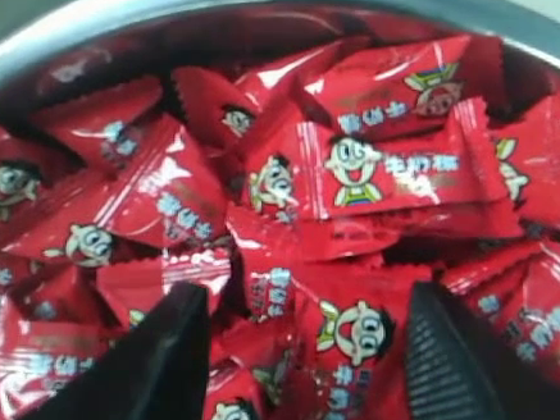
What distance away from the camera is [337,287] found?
13.6cm

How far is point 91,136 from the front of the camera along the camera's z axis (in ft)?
0.474

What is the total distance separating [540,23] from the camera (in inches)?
4.51

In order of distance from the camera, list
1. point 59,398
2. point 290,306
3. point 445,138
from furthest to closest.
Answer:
point 290,306, point 445,138, point 59,398

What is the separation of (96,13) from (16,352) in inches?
2.82

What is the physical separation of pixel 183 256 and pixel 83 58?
1.97 inches

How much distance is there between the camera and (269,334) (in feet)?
0.483

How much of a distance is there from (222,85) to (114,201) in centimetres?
3.7

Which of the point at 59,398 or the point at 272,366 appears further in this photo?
the point at 272,366

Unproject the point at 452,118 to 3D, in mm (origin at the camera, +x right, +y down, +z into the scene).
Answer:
(36, -19, 128)

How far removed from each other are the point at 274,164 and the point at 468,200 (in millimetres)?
43

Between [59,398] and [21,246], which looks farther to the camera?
[21,246]

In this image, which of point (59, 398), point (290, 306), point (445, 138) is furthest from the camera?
point (290, 306)

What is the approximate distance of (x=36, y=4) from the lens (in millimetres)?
162

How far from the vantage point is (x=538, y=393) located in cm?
8.0

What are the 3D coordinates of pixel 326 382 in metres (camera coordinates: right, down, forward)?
(0.010, 0.035, 0.133)

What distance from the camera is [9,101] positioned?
135 mm

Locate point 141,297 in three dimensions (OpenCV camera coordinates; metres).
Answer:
(-0.032, 0.020, 0.149)

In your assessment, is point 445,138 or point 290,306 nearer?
point 445,138

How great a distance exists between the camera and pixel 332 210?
5.18 inches

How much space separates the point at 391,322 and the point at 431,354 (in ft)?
0.104

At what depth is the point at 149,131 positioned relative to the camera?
0.479ft
